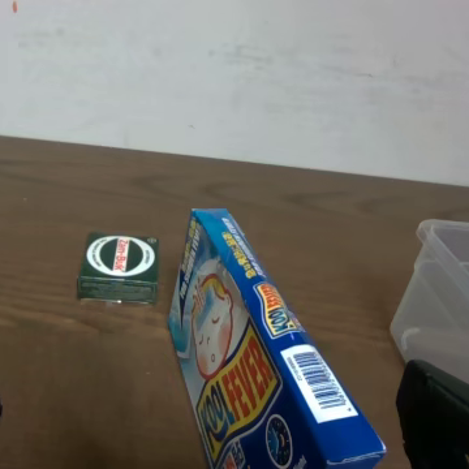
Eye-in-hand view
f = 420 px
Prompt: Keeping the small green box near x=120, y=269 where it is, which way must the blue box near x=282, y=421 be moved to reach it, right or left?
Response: left

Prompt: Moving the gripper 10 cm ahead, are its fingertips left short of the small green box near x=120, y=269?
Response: yes

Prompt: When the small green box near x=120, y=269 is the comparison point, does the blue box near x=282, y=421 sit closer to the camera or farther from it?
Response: closer

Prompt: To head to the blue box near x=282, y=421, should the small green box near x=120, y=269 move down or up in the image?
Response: down

